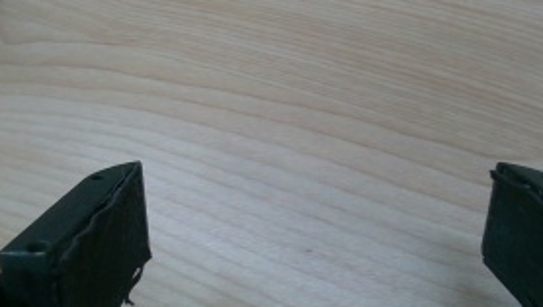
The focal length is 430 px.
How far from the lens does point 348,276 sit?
121 mm

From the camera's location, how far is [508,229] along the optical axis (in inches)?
3.41

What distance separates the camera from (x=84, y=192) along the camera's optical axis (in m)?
0.08

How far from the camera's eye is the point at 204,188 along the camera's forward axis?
144 millimetres

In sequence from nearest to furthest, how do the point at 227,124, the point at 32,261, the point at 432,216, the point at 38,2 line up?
the point at 32,261
the point at 432,216
the point at 227,124
the point at 38,2

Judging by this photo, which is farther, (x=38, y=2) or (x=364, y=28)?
(x=38, y=2)

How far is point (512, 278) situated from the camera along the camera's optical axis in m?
0.09

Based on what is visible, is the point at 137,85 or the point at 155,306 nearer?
the point at 155,306

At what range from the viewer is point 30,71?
188 millimetres

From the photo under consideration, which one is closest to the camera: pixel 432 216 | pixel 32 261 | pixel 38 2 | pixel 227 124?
pixel 32 261

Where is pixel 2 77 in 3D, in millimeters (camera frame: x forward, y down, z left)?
(189, -34, 119)

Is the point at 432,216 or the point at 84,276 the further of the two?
the point at 432,216

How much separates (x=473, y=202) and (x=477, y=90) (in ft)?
0.13

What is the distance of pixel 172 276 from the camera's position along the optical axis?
0.13 m

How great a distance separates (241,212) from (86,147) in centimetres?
6.8

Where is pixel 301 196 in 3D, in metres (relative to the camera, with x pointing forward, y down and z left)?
(0.136, 0.014, -0.010)

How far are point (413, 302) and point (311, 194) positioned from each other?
0.04 meters

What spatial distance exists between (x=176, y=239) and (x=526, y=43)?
0.14m

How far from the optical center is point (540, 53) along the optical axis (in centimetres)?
14.5

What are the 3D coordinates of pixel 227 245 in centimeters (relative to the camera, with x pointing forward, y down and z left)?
(13.3, 2.9, 1.4)

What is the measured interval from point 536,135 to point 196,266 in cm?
11.4

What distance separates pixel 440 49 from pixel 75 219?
0.13 metres

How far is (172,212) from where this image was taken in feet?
0.47
